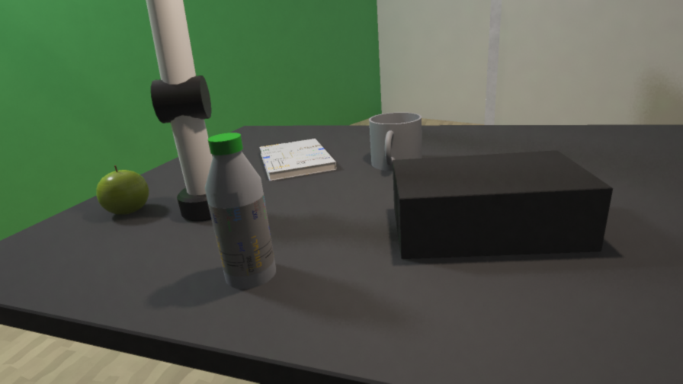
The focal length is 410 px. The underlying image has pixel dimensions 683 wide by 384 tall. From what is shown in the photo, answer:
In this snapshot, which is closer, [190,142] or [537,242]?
[537,242]

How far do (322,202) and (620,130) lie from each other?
24.70 inches

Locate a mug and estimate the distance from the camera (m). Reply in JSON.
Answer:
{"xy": [395, 135], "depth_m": 0.670}

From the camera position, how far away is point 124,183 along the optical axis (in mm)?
585

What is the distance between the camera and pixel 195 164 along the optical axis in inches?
21.71

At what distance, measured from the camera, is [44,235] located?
0.571 metres

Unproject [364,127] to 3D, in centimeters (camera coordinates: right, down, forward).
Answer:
(5.7, -15.7, 99.5)

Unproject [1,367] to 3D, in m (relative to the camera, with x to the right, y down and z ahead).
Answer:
(-1.177, 0.609, 1.416)

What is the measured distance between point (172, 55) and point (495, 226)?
0.430 metres

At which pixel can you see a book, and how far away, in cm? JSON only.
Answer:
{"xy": [296, 159], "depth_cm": 74.9}

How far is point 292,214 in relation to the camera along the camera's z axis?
56.7cm

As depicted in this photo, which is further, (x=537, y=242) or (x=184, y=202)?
(x=184, y=202)

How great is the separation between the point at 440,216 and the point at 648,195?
321 mm

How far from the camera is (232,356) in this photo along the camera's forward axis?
33.3 cm

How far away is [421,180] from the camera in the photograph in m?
0.452

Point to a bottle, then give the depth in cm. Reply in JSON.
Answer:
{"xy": [238, 214], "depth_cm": 38.2}

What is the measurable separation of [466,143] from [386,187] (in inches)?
10.39

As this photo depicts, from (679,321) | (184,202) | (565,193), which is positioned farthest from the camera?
(184,202)

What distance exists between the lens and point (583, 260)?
411 mm

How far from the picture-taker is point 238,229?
0.387 m
